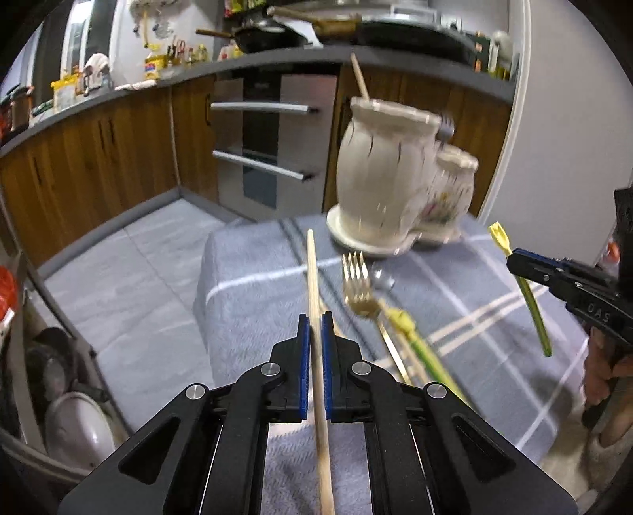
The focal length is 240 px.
Prompt: I want to know how far point <437, 191> is from the camera. Use inches.
Response: 8.6 inches

Prompt: For point <201, 208> and point <173, 350>, which is farther from the camera?
Response: point <201, 208>

Prompt: Depth comparison between point <328, 220> and point <289, 348>: which is farther?
Response: point <328, 220>

Prompt: If I'm looking through this camera, how far away is point <110, 239> in inches?
Response: 40.0 inches

Prompt: What's the straight distance from point <173, 350> over to point <342, 172> in inches?
Response: 29.3 inches

Prompt: Distance of point <342, 172> from the lens in inches?
Response: 8.4 inches

